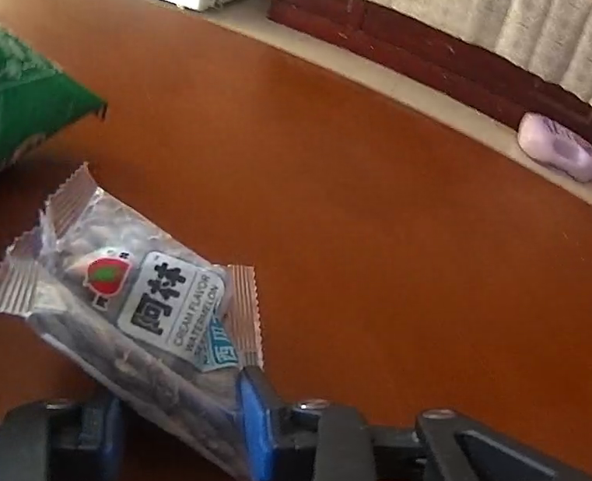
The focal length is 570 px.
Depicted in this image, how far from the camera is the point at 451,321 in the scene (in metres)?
0.248

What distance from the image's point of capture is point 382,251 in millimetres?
272

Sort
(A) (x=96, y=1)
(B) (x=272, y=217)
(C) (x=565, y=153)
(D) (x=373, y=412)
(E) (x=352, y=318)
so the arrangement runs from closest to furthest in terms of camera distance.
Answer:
(D) (x=373, y=412)
(E) (x=352, y=318)
(B) (x=272, y=217)
(A) (x=96, y=1)
(C) (x=565, y=153)

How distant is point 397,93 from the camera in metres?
1.700

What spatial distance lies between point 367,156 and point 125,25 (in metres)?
0.213

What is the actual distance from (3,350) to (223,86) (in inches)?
9.24

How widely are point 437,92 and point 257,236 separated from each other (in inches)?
66.93

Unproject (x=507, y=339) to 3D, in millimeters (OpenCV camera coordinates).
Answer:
(98, 44, 248)

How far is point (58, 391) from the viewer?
168 millimetres

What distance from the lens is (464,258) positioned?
285 mm

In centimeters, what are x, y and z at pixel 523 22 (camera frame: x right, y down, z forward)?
(71.2, -64.2, 155.2)

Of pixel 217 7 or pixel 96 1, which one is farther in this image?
pixel 217 7

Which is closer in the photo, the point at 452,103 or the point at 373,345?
the point at 373,345

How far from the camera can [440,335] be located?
239 millimetres

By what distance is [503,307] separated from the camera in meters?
0.265

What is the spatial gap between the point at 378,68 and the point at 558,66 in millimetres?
595

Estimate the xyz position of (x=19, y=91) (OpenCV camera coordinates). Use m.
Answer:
(-0.106, -0.059, 0.199)

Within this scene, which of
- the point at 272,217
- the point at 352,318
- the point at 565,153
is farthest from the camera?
the point at 565,153

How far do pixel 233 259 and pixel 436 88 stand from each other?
5.638 feet

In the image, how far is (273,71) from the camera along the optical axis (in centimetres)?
39.0

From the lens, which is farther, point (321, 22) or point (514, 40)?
point (321, 22)

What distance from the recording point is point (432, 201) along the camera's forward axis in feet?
1.041

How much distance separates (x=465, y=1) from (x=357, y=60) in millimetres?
419
